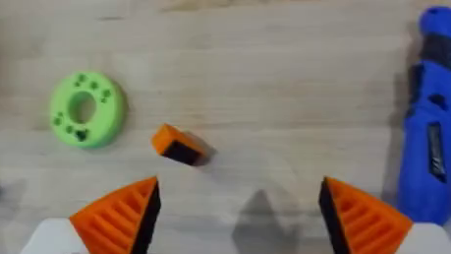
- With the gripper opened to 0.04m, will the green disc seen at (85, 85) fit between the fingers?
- no
